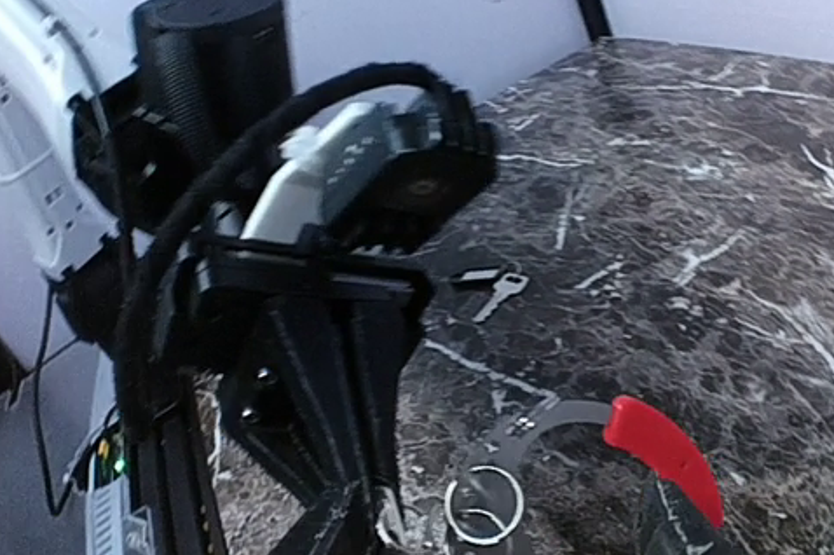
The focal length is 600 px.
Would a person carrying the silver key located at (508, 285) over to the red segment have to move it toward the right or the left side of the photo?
right
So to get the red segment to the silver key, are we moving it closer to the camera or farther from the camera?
farther
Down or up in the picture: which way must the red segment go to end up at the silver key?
up
